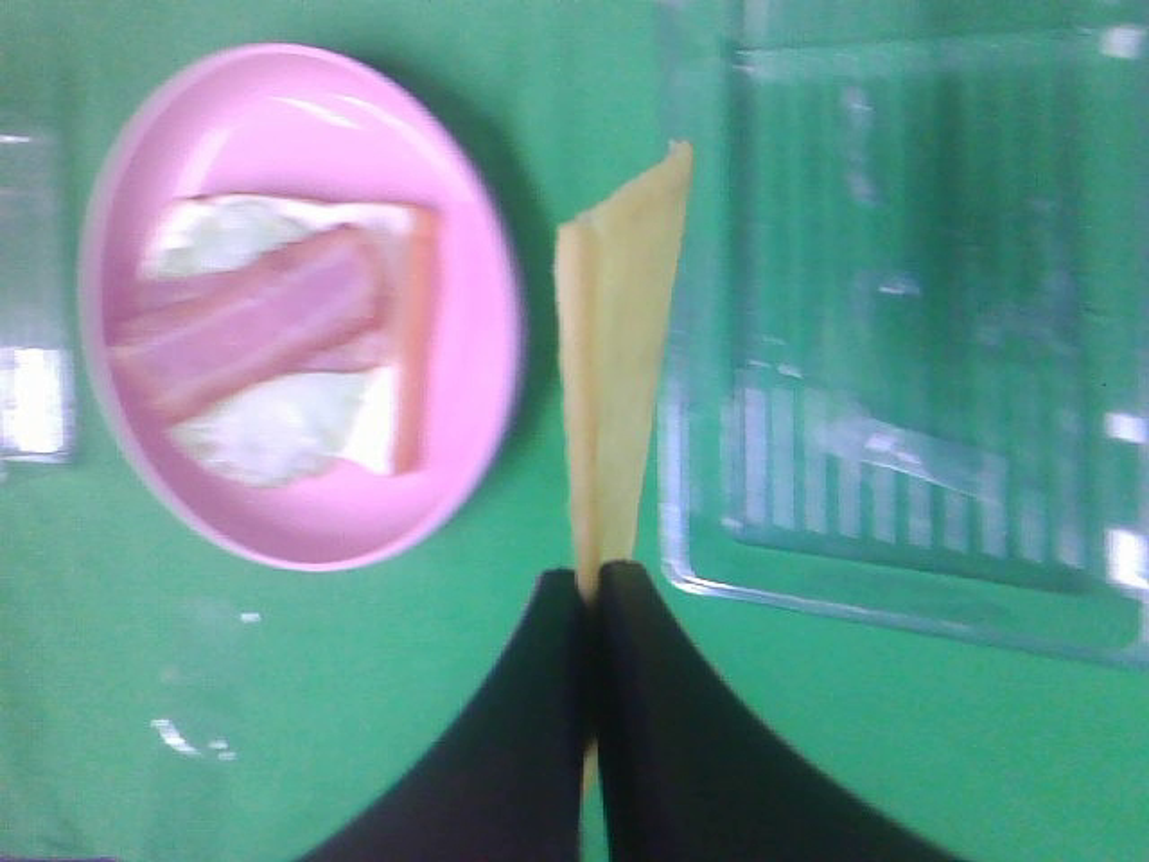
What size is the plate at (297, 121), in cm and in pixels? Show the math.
True span ≈ 20.4 cm
Edges: (301, 45), (301, 568)
Span in pixels = 568 − 45 = 523 px
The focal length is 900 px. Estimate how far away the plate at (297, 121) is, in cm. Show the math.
Distance = focal length × true span / span in pixels = 900 × 20.4 / 523 = 35.1 cm
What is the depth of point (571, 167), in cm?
33.7
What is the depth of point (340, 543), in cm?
35.9
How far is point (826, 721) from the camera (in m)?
0.314
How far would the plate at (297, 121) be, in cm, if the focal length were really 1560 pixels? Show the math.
Distance = focal length × true span / span in pixels = 1560 × 20.4 / 523 = 60.8 cm
